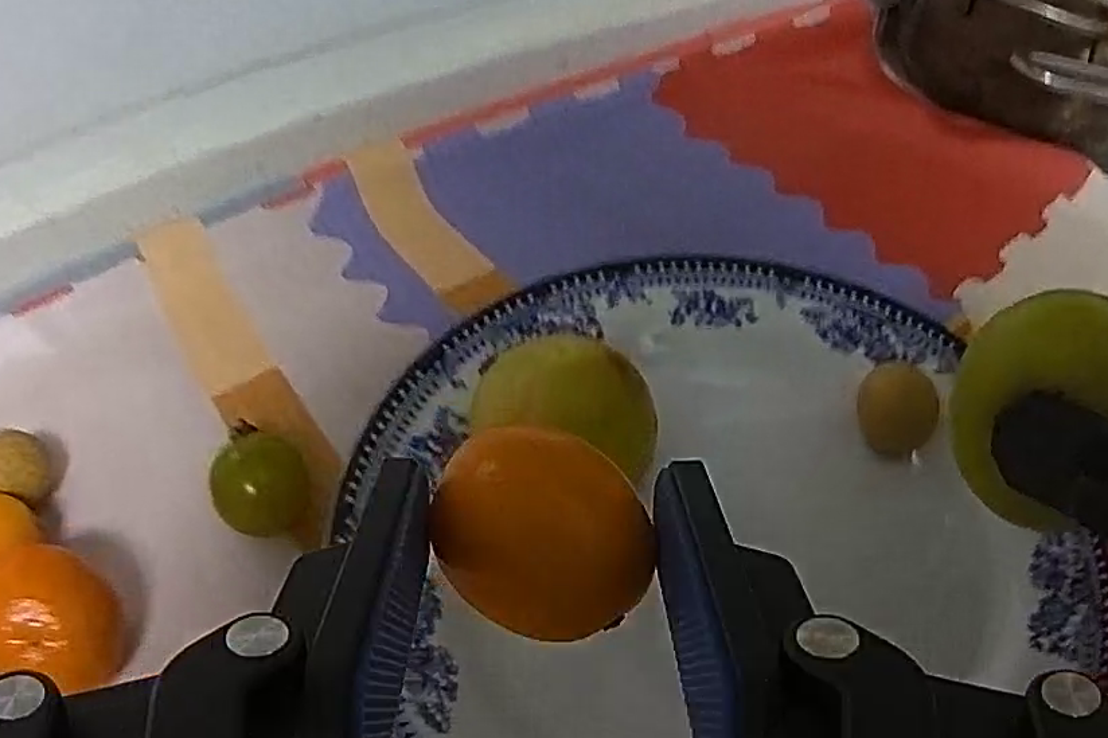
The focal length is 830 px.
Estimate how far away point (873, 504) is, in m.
0.219
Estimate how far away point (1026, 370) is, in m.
0.139
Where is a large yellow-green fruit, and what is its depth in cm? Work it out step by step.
Location: (568, 382)
Edges: (485, 370), (656, 423)
Size in the image = √((656 − 485)² + (423 − 370)²) = 179 px
Physical size ≈ 4.4 cm
Depth = focal length × physical size / size in the image = 830 × 4.4 / 179 = 20.4 cm
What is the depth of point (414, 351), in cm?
26.8
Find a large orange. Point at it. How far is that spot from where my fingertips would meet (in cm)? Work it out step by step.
Where the fingertips would meet: pixel (539, 489), depth ≈ 13.1 cm
Large orange: pixel (538, 527), depth ≈ 10.6 cm
Forward = object depth − fingertip depth = 10.6 − 13.1 = -2.5 cm
Right of the fingertips ≈ 0.0 cm
Down from the fingertips ≈ -0.1 cm
Straight-line distance = √(forward² + right² + down²) = √((-2.5)² + 0.0² + (-0.1)²) = 2.5 cm
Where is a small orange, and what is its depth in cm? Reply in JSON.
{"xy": [46, 613], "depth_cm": 15.4}
